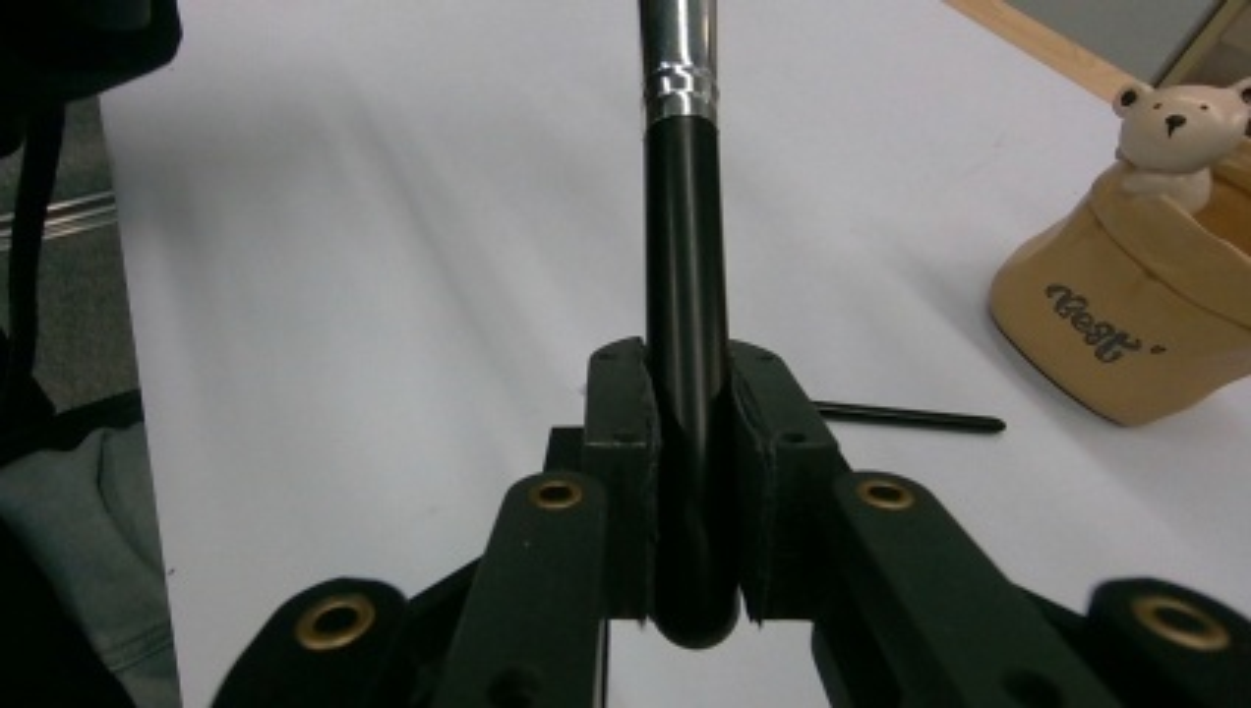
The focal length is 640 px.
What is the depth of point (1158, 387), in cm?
21.4
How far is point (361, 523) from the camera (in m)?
0.192
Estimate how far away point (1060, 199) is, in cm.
31.6
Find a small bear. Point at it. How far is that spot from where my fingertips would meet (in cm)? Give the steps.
Where the fingertips would meet: pixel (674, 391), depth ≈ 11.2 cm
Small bear: pixel (1184, 122), depth ≈ 18.0 cm
Forward = object depth - fingertip depth = 18.0 - 11.2 = 6.8 cm
Right of the fingertips ≈ 15.0 cm
Down from the fingertips ≈ -7.2 cm
Total distance = √(forward² + right² + down²) = √(6.8² + 15.0² + (-7.2)²) = 18.0 cm
